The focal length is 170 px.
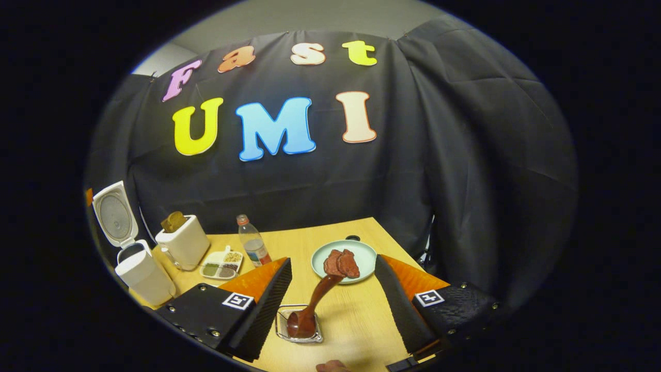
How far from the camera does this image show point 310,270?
1.444ft

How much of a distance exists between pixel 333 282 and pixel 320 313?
17.8cm

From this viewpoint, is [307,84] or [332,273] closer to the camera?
[332,273]

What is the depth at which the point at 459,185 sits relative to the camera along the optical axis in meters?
0.613

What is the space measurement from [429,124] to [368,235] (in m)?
0.704

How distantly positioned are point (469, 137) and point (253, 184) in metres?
1.061

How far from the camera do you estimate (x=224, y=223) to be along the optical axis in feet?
2.374

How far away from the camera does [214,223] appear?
0.712 metres

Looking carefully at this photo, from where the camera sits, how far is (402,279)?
0.309 ft

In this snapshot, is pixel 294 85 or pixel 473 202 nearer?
pixel 473 202

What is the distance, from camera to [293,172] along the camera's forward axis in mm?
733

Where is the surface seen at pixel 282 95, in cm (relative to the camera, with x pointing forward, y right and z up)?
(65.1, -23.6, 50.1)

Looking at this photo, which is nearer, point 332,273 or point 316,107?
point 332,273

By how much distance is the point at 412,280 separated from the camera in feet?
0.293

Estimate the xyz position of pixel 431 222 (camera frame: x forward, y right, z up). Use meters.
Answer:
(0.809, 0.567, -0.221)

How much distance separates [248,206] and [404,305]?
0.800 metres

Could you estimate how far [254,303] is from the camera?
0.213ft

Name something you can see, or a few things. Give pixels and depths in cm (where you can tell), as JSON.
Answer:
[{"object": "dark wooden spoon", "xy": [312, 305], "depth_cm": 21.5}, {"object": "white toaster-like box", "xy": [182, 243]}, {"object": "plastic bottle", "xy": [253, 245], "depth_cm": 38.3}, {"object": "pale green plate", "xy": [361, 253], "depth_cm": 47.6}, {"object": "small clear holder", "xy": [282, 330]}]
